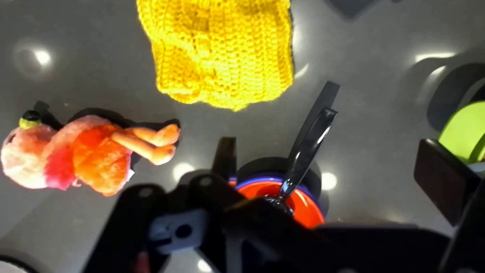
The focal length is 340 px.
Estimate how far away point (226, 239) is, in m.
0.10
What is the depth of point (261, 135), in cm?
44.0
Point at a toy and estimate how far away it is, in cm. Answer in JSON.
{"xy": [53, 158], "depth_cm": 40.0}
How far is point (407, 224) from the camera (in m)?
0.47
